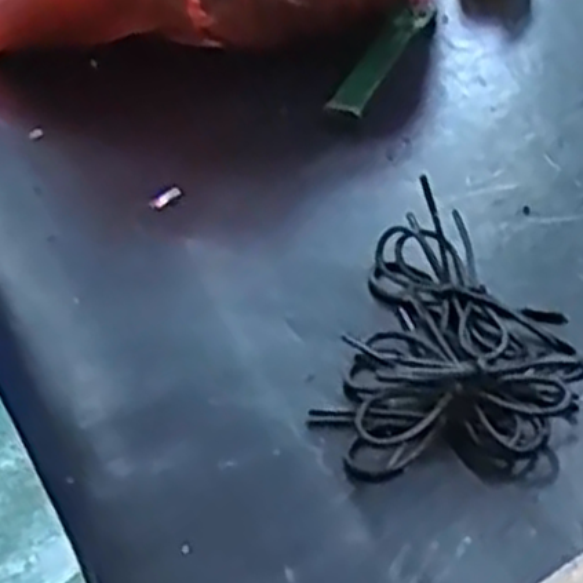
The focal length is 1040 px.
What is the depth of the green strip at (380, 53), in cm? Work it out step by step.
Opposite edges: (430, 3), (347, 113)
Real span ≈ 6.9 cm
Span in the image = sqrt((430 - 347)^2 + (113 - 3)^2) = 138 px
Distance = focal length * real span / span in the image = 1040 * 6.9 / 138 = 52.0 cm
